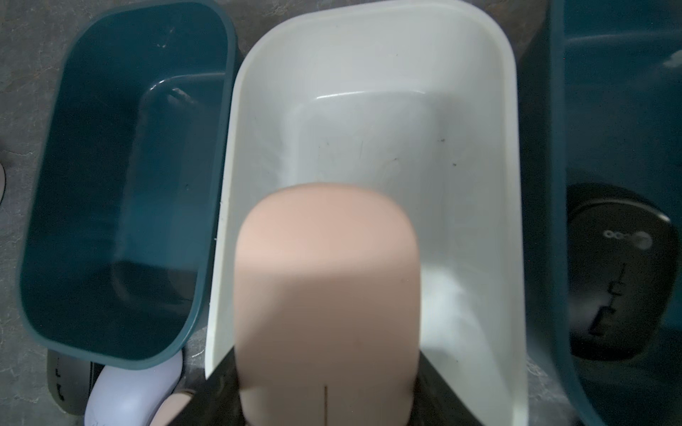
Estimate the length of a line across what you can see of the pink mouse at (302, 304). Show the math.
Actual span ≈ 5.3 cm
Edges: (233, 304), (420, 304)
Apparent span = 420 - 233 = 187 px
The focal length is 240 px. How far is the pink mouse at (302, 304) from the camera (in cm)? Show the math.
Depth = focal length * actual span / apparent span = 240 * 5.3 / 187 = 6.8 cm
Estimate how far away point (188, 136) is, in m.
0.231
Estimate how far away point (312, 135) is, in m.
0.201
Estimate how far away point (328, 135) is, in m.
0.199
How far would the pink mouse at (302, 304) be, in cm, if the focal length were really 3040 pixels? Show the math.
Depth = focal length * actual span / apparent span = 3040 * 5.3 / 187 = 86.2 cm
